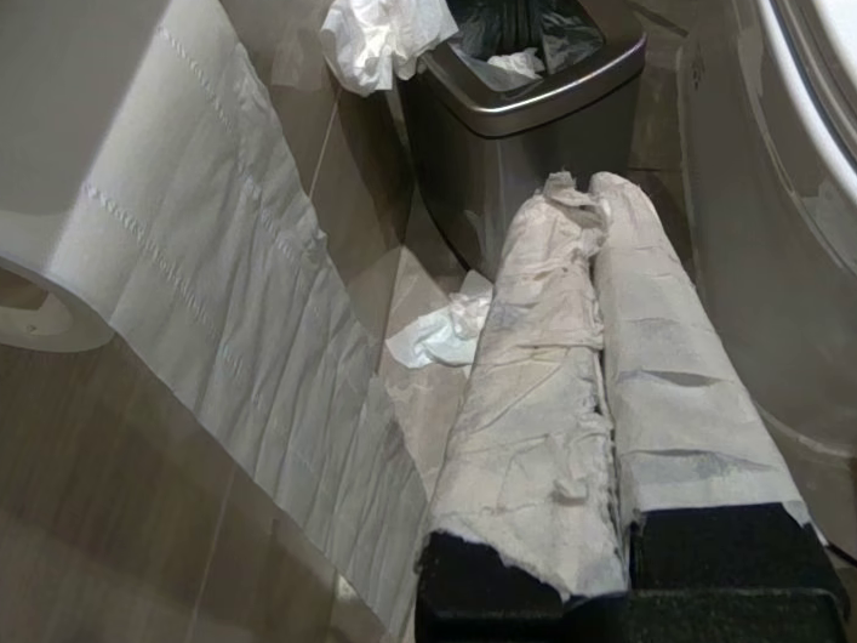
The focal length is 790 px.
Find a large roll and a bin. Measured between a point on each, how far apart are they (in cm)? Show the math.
Large roll: pixel (83, 152), depth ≈ 18.6 cm
Bin: pixel (502, 127), depth ≈ 61.4 cm
Gap in the image plane ≈ 12.0 cm
Depth gap = 61.4 − 18.6 = 42.8 cm
Distance = √(gap in the image plane² + depth gap²) = √(12.0² + 42.8²) = 44.5 cm
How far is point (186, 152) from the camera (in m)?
0.22
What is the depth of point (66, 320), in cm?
20.2
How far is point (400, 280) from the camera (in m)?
0.87
